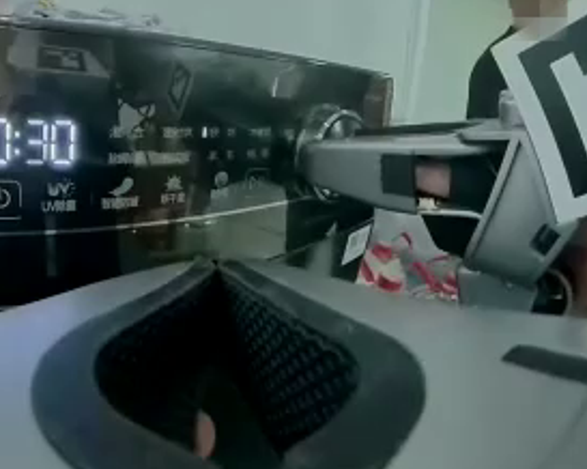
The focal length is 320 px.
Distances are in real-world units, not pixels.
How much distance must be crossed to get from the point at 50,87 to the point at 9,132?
1.00 inches

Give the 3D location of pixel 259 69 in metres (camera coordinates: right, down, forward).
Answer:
(-0.016, -0.088, 0.162)

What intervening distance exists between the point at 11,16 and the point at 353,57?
140.9 cm

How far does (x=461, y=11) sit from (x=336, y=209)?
2639 mm

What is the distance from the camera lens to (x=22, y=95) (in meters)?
0.089

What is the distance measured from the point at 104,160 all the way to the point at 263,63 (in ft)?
0.332

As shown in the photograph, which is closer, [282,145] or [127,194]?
[127,194]

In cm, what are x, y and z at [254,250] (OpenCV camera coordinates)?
(-2.4, 1.1, 21.3)

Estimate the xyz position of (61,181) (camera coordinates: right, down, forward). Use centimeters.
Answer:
(-9.7, -1.6, 11.5)

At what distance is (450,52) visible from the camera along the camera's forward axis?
6.731 ft

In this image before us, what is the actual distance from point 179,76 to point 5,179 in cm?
9.1

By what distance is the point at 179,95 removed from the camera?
0.445ft

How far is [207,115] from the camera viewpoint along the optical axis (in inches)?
5.92

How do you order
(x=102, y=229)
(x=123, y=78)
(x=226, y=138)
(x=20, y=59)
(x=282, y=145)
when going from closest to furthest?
(x=20, y=59), (x=123, y=78), (x=102, y=229), (x=226, y=138), (x=282, y=145)

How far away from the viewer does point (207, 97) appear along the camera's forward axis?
14.6cm

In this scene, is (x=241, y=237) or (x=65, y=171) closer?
(x=65, y=171)

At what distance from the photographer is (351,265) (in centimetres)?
32.1

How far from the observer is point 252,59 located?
15.6 centimetres

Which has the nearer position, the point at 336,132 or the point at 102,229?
the point at 102,229

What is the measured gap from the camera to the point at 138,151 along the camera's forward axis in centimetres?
13.4

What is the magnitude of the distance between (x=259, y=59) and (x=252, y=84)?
0.050 ft

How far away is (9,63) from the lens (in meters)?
0.080

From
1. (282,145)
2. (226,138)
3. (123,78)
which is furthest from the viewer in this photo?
(282,145)
